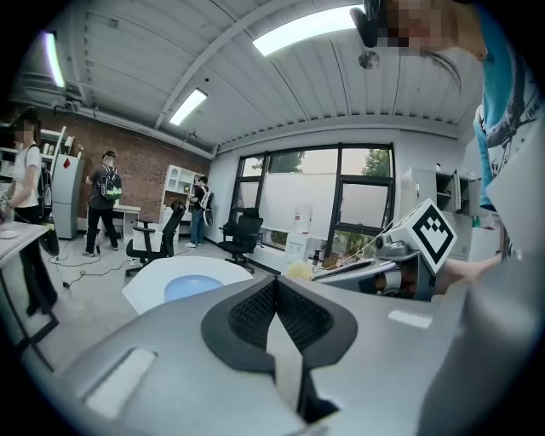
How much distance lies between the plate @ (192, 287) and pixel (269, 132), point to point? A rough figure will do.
about 2.8 meters
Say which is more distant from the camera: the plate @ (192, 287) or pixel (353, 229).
pixel (353, 229)
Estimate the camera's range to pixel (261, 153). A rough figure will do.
about 3.0 meters
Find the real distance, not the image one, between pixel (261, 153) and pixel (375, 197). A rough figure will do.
about 2.6 meters
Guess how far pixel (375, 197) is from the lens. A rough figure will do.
about 1.7 meters
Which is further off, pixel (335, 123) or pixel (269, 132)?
pixel (269, 132)
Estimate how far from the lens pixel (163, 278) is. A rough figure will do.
about 0.4 meters
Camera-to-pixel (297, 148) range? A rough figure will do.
about 2.5 meters
